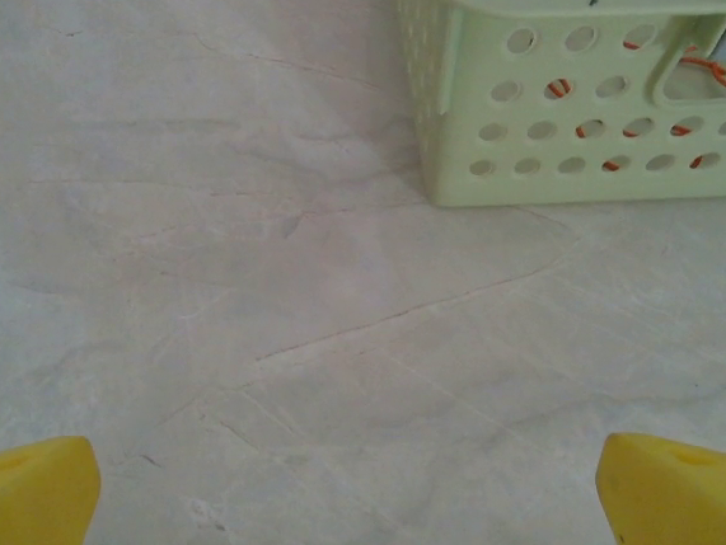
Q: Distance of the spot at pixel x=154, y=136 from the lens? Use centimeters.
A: About 20.8 centimeters
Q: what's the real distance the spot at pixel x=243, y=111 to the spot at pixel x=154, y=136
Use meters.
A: About 0.039 meters
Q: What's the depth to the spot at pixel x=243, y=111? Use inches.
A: About 8.5 inches
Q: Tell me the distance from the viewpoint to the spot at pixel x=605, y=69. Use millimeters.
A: About 130 millimeters
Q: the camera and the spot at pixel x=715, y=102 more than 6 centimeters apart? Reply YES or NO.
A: YES
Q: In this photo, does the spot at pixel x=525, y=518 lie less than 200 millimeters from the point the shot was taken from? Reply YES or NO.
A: YES
